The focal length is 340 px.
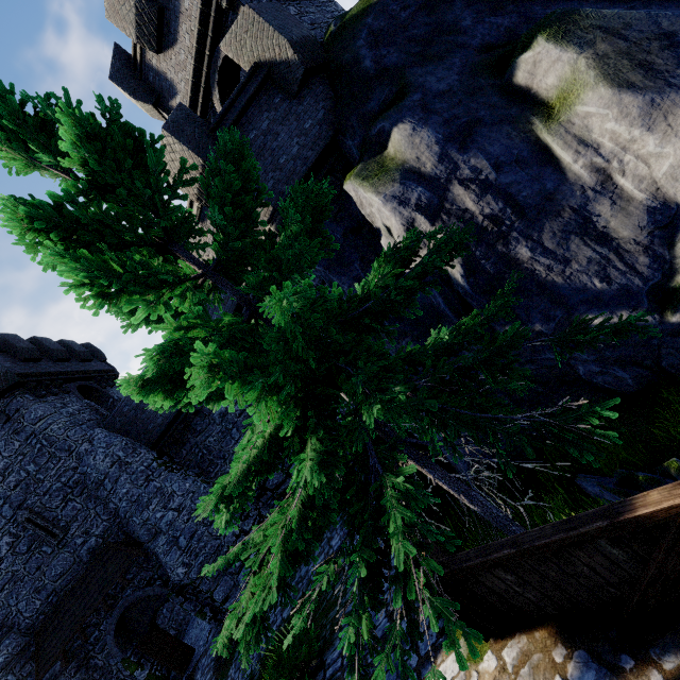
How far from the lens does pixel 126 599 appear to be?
15102 millimetres

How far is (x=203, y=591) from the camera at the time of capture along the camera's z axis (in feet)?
49.8

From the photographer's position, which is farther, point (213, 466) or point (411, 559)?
point (213, 466)

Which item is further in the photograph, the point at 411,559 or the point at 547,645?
the point at 547,645

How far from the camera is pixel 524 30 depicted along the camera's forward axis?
289 inches

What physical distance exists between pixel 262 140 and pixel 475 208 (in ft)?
18.9

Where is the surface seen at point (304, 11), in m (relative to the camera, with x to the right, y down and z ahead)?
(-1.17, -10.78, 11.14)

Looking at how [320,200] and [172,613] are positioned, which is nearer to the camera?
[320,200]

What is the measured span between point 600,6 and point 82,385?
26125 millimetres

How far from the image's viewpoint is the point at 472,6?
7.72m

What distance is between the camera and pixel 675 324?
541 centimetres

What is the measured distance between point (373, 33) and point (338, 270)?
19.0 ft

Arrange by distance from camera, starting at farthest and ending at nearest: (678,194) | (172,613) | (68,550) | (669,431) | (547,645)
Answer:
(172,613)
(68,550)
(669,431)
(678,194)
(547,645)

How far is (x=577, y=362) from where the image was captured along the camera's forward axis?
6504mm

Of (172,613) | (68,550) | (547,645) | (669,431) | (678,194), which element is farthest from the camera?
(172,613)

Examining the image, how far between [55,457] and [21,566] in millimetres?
4652

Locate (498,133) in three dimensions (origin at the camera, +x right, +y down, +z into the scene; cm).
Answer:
(305, -397, 654)

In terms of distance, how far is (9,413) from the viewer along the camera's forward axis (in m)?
14.8

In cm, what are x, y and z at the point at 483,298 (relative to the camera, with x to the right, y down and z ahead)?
(278, -81, 657)

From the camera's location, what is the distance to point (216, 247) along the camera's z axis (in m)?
4.70

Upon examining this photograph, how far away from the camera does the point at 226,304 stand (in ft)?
41.9

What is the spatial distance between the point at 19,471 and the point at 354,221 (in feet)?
58.1

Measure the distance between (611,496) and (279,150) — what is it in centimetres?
983
